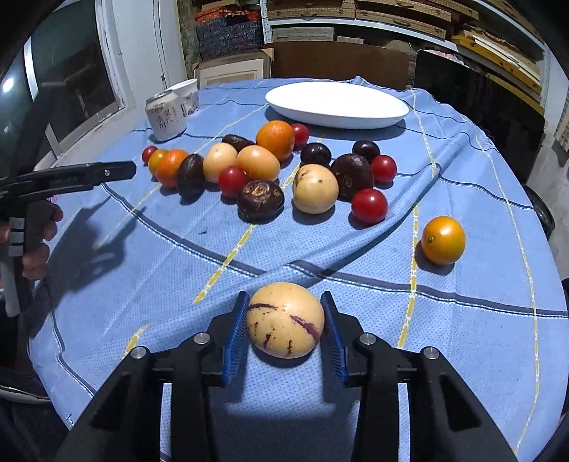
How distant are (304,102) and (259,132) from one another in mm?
229

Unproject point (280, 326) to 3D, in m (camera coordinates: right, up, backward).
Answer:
(-0.003, -0.037, -0.092)

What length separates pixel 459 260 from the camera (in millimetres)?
144

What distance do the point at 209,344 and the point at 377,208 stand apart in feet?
0.478

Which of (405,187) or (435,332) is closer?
(435,332)

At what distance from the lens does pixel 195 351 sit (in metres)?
0.066

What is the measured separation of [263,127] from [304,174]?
3.70 inches

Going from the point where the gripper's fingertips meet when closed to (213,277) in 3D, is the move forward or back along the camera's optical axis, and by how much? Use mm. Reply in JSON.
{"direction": "forward", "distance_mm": 25}

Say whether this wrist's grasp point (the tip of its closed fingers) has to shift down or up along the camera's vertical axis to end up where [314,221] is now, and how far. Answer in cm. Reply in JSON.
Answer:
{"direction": "up", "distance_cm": 5.4}

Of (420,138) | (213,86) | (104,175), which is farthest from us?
(213,86)

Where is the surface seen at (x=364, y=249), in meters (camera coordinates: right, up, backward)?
(0.060, -0.005, -0.161)

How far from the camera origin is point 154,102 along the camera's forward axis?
0.872ft

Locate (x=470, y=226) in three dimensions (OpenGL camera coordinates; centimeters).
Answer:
(18.7, 1.6, -16.4)

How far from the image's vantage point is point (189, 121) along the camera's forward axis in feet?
1.227

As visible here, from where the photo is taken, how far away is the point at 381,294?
0.138 metres

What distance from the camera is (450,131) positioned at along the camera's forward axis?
29.9cm

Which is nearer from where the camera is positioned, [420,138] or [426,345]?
[426,345]

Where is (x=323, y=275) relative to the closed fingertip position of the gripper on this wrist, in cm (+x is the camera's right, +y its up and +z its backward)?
(2.4, 1.4, -1.9)

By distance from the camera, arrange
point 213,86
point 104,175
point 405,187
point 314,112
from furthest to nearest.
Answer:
point 213,86
point 314,112
point 405,187
point 104,175

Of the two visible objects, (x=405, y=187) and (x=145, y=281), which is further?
(x=405, y=187)

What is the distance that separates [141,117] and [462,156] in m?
1.646

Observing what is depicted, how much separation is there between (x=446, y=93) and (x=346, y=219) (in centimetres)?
126.6

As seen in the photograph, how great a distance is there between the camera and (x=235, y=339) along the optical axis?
0.078 meters

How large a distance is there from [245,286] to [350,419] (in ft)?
0.336

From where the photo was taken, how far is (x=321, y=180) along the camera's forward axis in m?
0.161

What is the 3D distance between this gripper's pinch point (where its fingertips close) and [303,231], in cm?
6.6

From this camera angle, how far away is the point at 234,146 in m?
0.218
